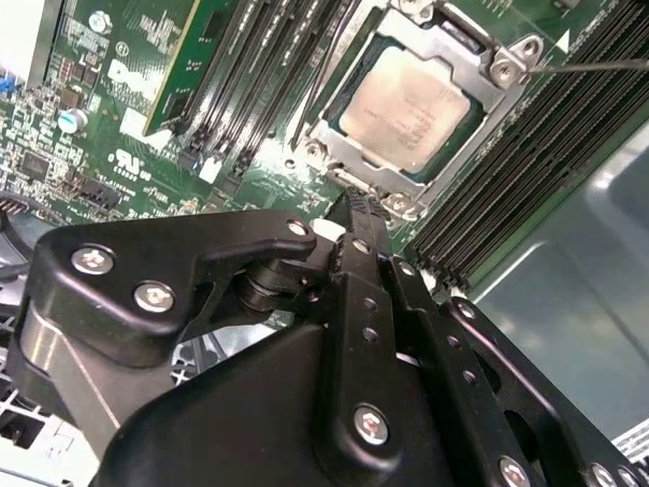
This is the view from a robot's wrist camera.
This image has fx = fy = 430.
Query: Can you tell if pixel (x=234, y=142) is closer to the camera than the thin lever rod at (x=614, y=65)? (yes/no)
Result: No.
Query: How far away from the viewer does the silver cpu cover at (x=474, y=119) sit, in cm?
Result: About 17.8 centimeters.
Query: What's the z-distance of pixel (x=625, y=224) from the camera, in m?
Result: About 0.169 meters.
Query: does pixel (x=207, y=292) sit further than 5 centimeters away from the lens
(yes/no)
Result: Yes.
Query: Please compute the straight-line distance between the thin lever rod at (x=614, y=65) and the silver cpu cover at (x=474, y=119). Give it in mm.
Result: About 55 millimeters.
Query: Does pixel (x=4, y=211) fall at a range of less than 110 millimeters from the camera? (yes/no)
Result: No.
